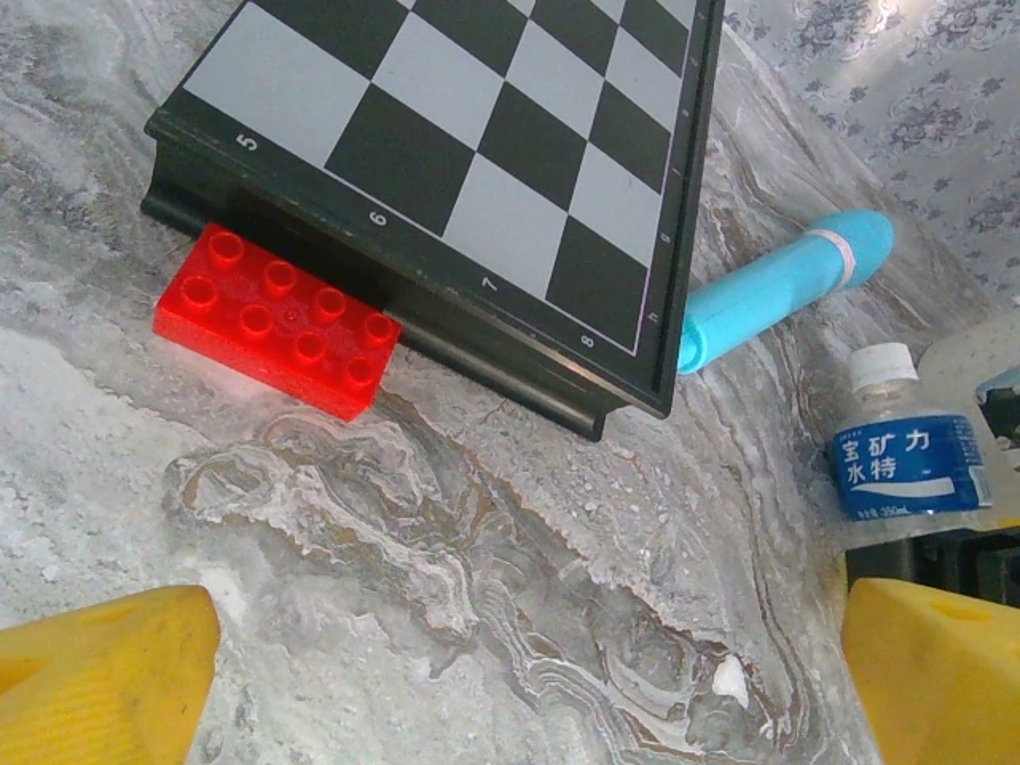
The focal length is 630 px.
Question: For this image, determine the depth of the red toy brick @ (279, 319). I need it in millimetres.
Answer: 180 millimetres

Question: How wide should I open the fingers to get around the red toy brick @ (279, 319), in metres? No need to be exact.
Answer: 0.04 metres

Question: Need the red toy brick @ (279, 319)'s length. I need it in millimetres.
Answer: 63 millimetres

